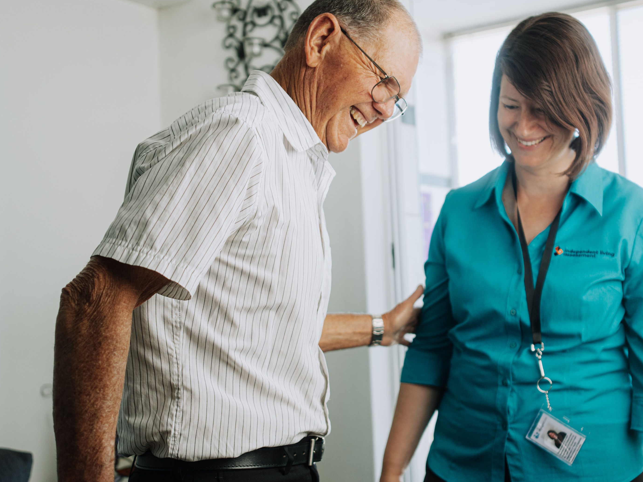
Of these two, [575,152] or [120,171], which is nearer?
[575,152]

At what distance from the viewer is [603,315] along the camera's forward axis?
116 centimetres

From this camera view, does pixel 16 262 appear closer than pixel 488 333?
No

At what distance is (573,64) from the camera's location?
1201mm

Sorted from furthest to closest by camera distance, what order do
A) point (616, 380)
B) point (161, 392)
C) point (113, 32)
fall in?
point (113, 32), point (616, 380), point (161, 392)

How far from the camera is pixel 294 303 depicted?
91 centimetres

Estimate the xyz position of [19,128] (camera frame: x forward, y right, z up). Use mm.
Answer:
(2011, -1056, 395)

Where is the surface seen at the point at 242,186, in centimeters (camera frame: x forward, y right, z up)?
(73, -10, 7)

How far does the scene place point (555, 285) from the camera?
118 centimetres

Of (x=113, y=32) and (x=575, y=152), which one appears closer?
(x=575, y=152)

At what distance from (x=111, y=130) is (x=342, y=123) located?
5.03ft

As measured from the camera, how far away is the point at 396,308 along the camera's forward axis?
4.81 ft

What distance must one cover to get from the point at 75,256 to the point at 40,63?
71cm

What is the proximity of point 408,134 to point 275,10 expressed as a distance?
69cm

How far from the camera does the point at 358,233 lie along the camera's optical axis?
6.48 ft

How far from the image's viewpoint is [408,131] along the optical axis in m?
2.07

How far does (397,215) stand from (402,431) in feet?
2.69

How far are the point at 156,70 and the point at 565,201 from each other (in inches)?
75.6

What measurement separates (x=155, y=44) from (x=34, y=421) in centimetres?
160

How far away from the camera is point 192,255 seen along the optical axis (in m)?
0.68

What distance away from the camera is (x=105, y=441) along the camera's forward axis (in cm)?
64

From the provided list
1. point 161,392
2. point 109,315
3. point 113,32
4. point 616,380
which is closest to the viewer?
point 109,315

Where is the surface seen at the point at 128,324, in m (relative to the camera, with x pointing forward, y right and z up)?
(0.67, -0.23, -0.10)
